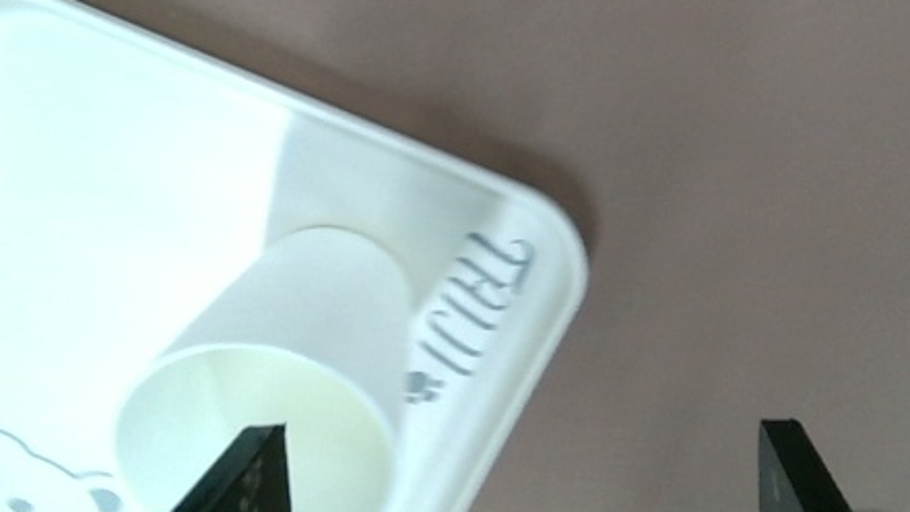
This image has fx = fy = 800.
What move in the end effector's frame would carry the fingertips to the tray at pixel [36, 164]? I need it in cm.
left: 17.0 cm / up: 4.1 cm / forward: 11.0 cm
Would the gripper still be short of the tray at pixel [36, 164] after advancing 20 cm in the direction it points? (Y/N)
N
